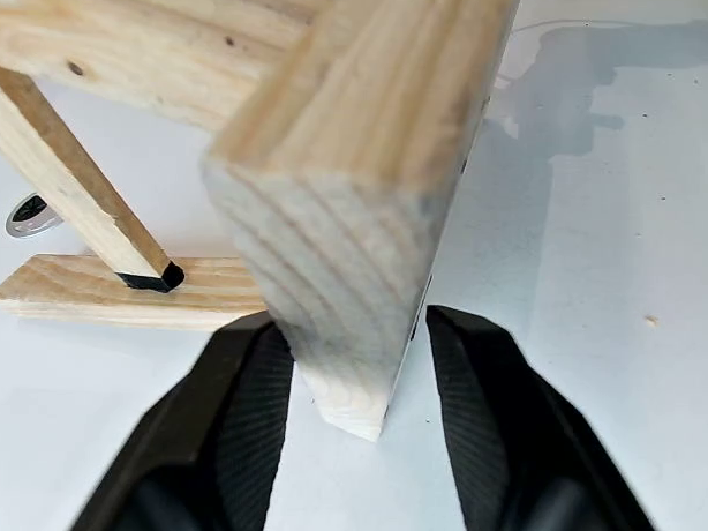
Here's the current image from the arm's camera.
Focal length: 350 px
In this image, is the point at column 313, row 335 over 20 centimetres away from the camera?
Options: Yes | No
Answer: No
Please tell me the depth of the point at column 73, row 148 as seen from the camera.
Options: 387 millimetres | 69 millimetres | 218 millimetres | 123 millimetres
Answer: 123 millimetres
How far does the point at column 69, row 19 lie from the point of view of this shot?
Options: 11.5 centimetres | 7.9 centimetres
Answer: 7.9 centimetres
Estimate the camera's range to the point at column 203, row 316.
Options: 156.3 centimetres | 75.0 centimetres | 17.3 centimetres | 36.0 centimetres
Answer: 17.3 centimetres
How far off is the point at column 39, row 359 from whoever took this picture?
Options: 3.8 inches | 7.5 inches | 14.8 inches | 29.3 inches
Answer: 7.5 inches
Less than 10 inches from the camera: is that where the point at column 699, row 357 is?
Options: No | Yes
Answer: Yes
